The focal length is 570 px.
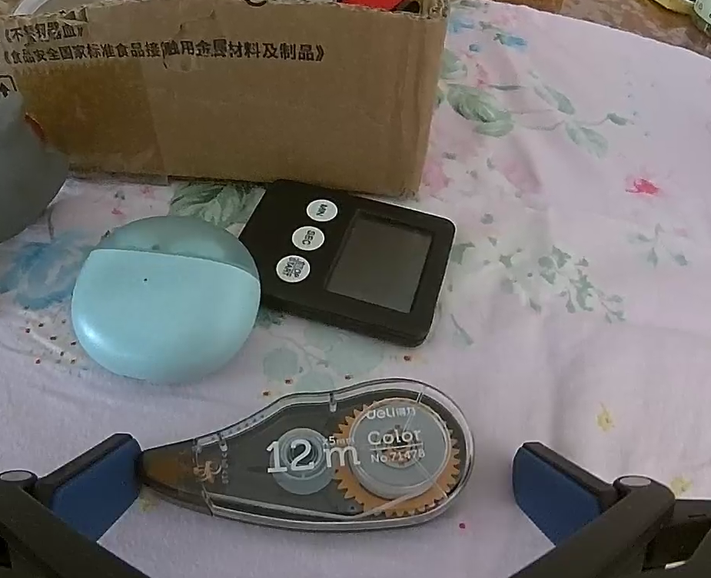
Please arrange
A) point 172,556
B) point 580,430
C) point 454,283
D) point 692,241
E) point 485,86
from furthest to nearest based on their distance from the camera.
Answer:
1. point 485,86
2. point 692,241
3. point 454,283
4. point 580,430
5. point 172,556

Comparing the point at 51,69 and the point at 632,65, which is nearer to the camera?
the point at 51,69

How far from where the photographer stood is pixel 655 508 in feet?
0.256

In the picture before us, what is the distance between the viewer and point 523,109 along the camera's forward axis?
0.264m

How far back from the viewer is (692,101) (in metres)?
0.296

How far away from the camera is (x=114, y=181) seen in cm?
21.4

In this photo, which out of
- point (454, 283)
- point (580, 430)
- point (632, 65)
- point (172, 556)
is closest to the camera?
point (172, 556)

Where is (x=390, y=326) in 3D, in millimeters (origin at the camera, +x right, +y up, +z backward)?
(11, -11, -170)

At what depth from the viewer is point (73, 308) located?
15.5 centimetres

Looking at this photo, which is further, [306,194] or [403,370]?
[306,194]

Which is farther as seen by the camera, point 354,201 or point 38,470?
point 354,201

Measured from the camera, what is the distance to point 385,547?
135 mm

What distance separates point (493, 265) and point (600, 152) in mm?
102

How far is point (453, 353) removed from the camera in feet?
0.568

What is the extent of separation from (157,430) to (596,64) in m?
0.311

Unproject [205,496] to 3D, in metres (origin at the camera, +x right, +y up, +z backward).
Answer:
(-0.037, -0.052, -0.132)

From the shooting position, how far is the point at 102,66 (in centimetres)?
17.1

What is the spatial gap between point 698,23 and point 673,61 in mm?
120

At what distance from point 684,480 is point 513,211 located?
118 mm

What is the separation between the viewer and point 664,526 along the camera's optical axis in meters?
0.078

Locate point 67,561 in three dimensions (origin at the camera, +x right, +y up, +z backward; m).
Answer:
(-0.036, -0.034, -0.060)

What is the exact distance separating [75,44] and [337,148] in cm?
9.9
